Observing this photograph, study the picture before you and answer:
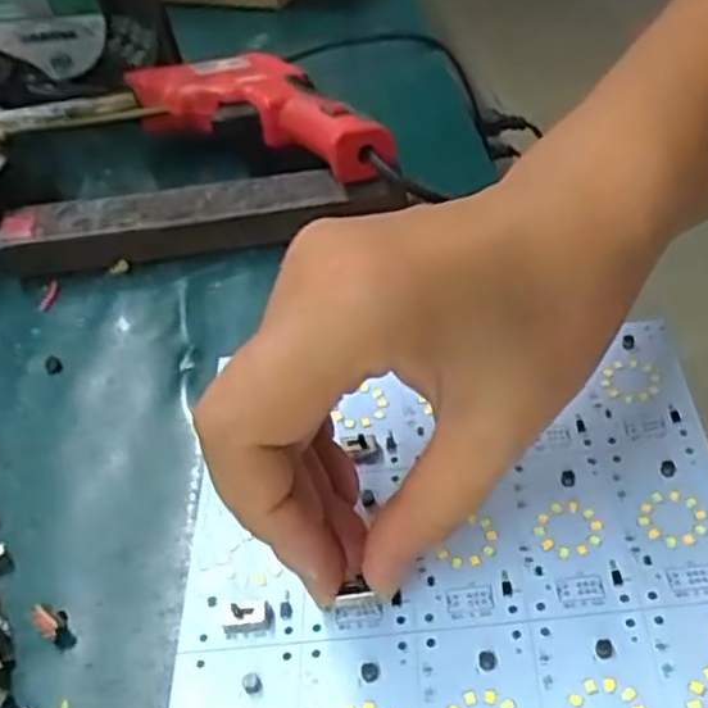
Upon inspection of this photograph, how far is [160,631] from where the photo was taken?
0.878 feet

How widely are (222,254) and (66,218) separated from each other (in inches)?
2.82

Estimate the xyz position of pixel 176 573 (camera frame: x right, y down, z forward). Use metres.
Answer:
(-0.061, 0.076, 0.284)

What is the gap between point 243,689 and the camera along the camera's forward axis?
0.708 feet

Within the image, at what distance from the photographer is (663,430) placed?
26.1 cm

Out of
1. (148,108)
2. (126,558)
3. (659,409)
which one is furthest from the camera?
(148,108)

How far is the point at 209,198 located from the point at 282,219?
0.037 meters

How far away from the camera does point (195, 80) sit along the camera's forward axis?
1.533 ft

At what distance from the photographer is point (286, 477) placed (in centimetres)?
19.0

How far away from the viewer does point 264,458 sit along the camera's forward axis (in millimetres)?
184

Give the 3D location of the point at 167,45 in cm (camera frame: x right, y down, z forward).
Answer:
(-10.7, -18.0, 54.2)

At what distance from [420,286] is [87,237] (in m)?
0.266

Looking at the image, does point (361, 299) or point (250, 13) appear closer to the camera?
point (361, 299)

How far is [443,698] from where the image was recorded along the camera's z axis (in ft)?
0.672

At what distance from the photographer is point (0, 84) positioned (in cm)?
50.9

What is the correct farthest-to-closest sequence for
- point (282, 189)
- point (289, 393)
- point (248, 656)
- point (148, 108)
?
point (148, 108), point (282, 189), point (248, 656), point (289, 393)

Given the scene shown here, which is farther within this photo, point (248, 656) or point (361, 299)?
point (248, 656)

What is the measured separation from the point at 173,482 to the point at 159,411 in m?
0.039

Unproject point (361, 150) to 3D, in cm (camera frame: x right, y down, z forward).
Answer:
(0.5, -9.2, 39.9)

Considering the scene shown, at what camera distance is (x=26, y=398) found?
1.183 ft

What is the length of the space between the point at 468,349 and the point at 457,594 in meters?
0.079

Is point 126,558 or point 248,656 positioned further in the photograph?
point 126,558
